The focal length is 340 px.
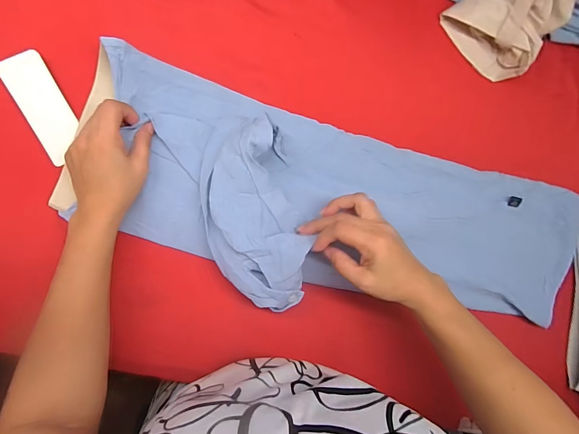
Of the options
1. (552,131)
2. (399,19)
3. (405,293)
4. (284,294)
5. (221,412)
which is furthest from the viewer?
(552,131)

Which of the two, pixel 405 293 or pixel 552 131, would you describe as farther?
pixel 552 131

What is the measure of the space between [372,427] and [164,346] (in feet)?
0.848

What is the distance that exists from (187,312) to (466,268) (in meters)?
0.368

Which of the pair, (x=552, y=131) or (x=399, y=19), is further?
(x=552, y=131)

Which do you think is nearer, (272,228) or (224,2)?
(272,228)

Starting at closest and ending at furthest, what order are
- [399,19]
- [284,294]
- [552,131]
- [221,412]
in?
1. [221,412]
2. [284,294]
3. [399,19]
4. [552,131]

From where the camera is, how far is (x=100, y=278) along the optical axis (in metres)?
0.337

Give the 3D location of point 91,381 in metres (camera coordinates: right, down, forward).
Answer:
(-0.191, 0.158, 0.314)

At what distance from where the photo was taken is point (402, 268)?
33.3cm

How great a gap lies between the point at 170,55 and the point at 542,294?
23.04 inches

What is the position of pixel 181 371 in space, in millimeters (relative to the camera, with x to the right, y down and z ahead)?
(-133, 188, 406)

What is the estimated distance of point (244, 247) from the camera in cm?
36.0

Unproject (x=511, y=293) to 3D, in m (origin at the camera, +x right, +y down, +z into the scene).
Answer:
(0.294, 0.103, 0.476)

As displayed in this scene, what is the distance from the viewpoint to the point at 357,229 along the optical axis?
1.094 feet

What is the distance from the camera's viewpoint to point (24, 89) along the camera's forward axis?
35.5 centimetres

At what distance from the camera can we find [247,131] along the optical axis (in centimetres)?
36.4

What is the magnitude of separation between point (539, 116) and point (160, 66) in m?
0.533

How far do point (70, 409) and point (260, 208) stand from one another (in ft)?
0.841

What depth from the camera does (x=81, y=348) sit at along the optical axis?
1.013 ft

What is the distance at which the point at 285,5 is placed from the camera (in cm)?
43.1

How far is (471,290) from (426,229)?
0.102 metres

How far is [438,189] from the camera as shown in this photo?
46.2 cm
